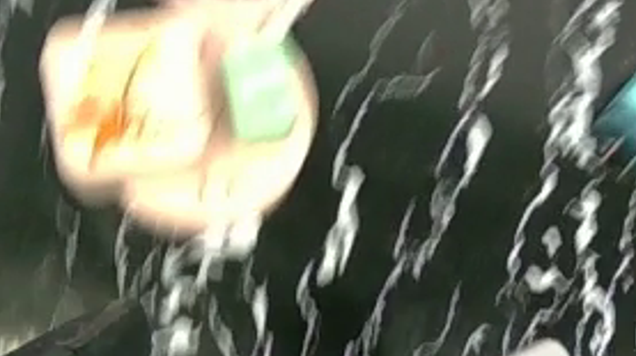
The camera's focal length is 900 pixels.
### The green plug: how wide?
30 mm.

